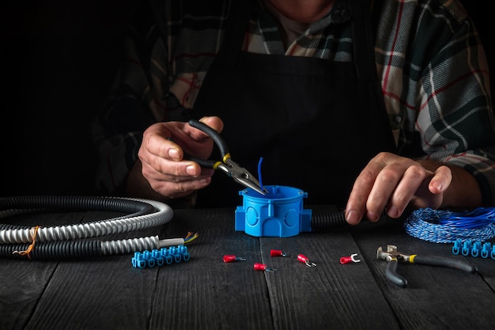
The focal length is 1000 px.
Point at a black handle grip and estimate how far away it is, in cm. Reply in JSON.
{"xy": [212, 135], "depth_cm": 113.1}
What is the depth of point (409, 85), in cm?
136.9
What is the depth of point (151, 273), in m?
0.957
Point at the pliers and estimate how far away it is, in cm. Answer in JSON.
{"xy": [416, 259], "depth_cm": 98.4}
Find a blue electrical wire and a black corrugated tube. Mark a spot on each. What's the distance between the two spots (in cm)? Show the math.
Blue electrical wire: at (259, 173), depth ≈ 110.3 cm
Black corrugated tube: at (326, 218), depth ≈ 108.8 cm
Offset in the image plane ≈ 8.7 cm
Depth offset = 110.3 − 108.8 = 1.5 cm
Total distance = √(offset in the image plane² + depth offset²) = √(8.7² + 1.5²) = 8.8 cm
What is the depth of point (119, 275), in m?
0.953
